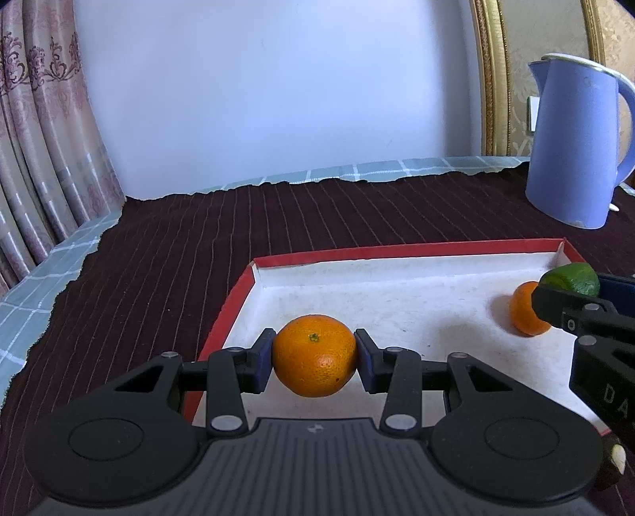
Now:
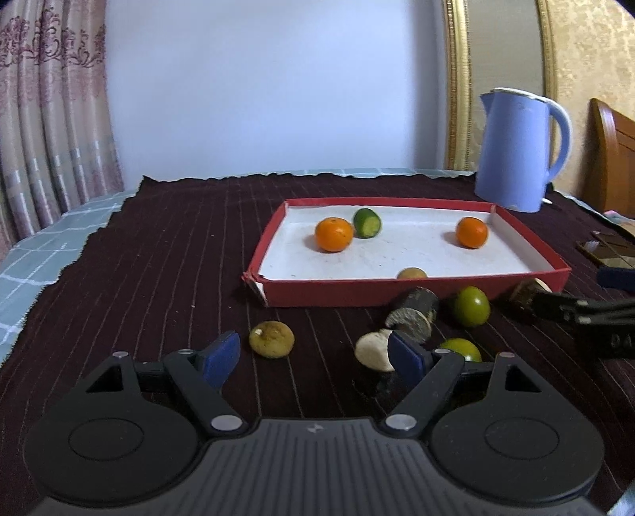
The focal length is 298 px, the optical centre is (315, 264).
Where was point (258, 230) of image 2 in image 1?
[223, 300]
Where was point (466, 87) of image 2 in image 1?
[501, 50]
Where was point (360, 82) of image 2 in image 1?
[370, 52]
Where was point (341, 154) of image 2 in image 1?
[356, 140]
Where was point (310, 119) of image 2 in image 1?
[314, 102]
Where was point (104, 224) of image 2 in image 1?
[77, 274]
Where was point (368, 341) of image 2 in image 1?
out of view
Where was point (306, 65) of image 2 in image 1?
[302, 38]
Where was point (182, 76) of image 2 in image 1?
[164, 72]
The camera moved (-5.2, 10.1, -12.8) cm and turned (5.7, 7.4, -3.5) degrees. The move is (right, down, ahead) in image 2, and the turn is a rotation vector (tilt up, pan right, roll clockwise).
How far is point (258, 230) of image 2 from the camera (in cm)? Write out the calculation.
Match in image 1: (223, 300)
Lens distortion: small
With the camera's turn undone = (223, 300) rotated by (-5.7, -7.4, 3.5) degrees = (174, 326)
Parallax in y = 326 - 230 = 96 px
Pixels from centre = 326 - 264 = 62 px
Depth = (focal length * move down - pixels from centre * move ahead) / parallax = (298 * 10.1 - 62 * (-12.8)) / 96 = (3009.8 - (-793.6)) / 96 = 3803.4 / 96 = 39.6 cm
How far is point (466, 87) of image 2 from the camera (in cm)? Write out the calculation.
Match in image 1: (501, 50)
Lens distortion: too large to triangulate
Depth by eye ≈ 64.8 cm
